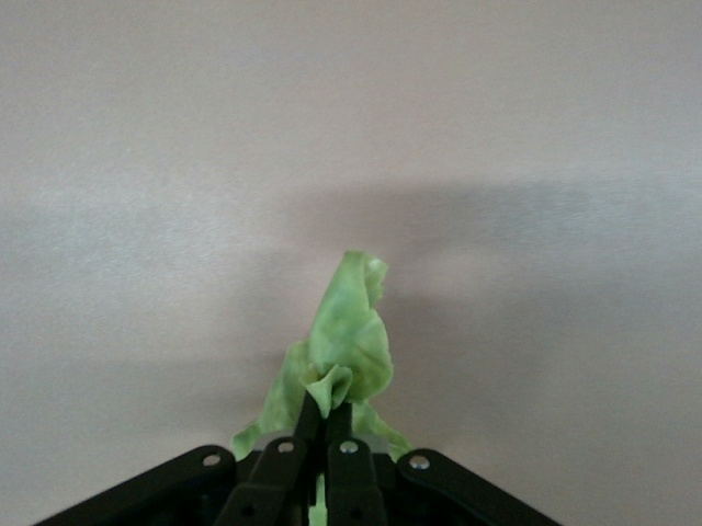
Where in the image do you see a leaf, and how far from the camera (in cm)? (346, 345), 14.7 cm
What is the depth value of the point at (403, 445)? In cm, please. Number only. 16.6
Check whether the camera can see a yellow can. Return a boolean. false
